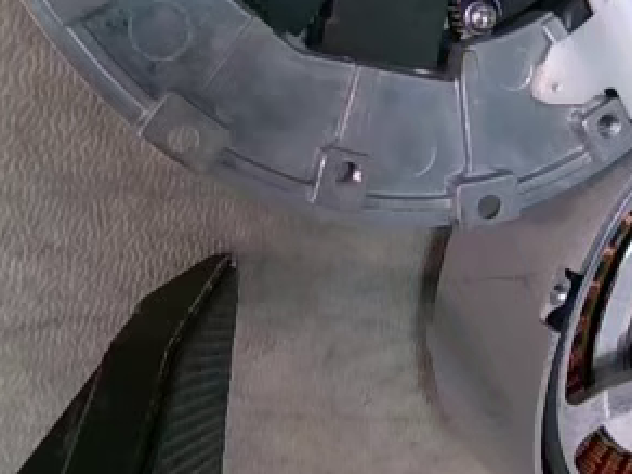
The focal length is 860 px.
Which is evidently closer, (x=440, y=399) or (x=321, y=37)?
(x=321, y=37)

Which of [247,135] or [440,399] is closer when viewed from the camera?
[247,135]

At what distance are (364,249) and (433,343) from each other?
20 millimetres

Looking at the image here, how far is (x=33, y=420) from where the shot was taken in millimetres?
114

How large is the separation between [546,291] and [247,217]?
4.0 cm

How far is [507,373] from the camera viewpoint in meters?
0.118

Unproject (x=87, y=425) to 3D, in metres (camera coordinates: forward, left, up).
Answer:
(0.076, 0.019, -0.016)

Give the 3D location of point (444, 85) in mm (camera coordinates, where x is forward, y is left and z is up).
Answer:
(95, -15, 17)

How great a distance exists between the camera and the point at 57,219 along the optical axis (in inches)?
4.18

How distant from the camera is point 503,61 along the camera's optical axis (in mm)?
96

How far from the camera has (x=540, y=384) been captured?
4.40 inches

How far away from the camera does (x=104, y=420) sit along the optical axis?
3.01 inches

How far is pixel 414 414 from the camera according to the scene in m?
0.146

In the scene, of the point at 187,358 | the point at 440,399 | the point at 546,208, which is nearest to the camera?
the point at 187,358

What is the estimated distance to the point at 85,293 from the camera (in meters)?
0.111

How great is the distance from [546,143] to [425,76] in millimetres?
18

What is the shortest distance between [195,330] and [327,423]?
56 millimetres

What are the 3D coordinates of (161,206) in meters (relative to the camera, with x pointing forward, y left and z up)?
(0.110, 0.019, 0.004)

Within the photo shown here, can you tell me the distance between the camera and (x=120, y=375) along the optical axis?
3.18 inches

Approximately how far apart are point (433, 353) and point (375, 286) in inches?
0.59

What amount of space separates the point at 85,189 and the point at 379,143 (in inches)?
1.46

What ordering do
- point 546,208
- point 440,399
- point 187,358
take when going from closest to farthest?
point 187,358 < point 546,208 < point 440,399
